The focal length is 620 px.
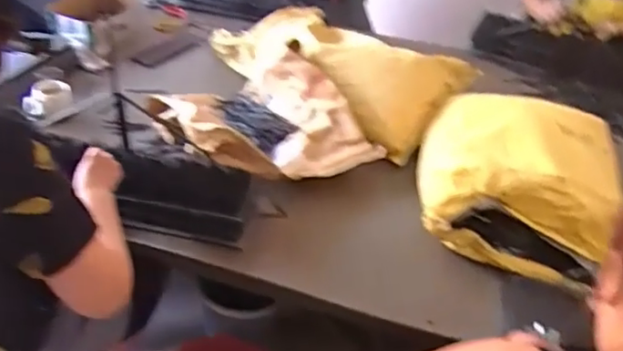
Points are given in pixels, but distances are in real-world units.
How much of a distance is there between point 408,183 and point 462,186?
0.659 feet

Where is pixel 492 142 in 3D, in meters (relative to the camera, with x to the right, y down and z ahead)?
(0.435, -0.079, 1.480)

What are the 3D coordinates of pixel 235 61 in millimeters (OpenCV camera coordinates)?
(-241, -361, 1957)

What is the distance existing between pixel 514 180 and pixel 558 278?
0.209 metres

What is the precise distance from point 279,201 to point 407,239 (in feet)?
0.980

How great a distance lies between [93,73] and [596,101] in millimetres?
1631

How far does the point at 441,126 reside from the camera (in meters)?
1.596

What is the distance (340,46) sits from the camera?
69.64 inches

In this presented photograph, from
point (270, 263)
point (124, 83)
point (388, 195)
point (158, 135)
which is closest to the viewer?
point (270, 263)

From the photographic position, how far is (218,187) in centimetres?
125.4

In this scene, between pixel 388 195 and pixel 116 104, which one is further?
pixel 116 104

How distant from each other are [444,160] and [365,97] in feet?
0.873

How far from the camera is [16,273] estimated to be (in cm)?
91.2

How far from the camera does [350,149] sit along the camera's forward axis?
153.8 cm

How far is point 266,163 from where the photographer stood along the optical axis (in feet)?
4.591

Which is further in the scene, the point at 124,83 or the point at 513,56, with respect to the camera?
the point at 513,56

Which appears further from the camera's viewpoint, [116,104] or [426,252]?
[116,104]

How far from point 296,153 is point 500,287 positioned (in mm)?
584

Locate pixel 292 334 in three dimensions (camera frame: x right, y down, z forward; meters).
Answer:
(-0.047, 0.397, 1.533)

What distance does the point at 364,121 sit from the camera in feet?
5.039

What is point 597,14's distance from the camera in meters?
2.314

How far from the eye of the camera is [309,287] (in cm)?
121.9

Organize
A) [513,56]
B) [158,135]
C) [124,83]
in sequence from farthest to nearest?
1. [513,56]
2. [124,83]
3. [158,135]
